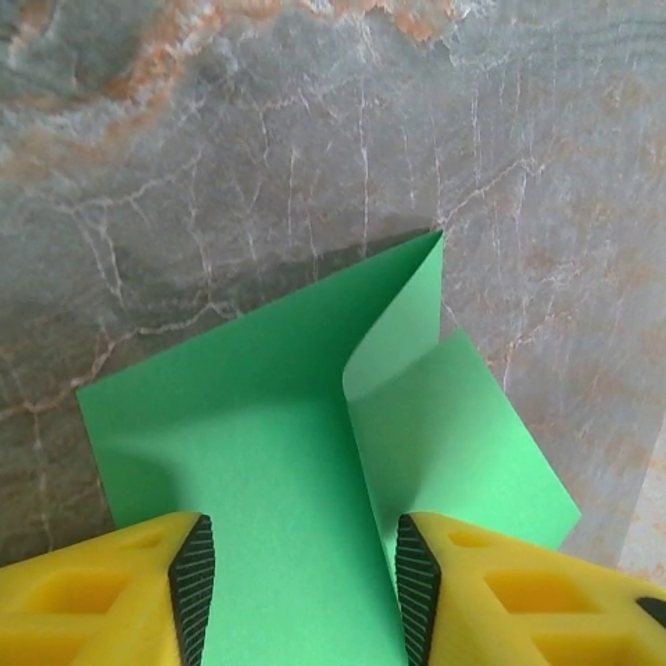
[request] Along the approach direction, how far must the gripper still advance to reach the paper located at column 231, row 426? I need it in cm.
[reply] 1.0 cm
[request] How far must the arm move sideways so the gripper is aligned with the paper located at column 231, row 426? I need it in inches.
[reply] left by 0.5 in
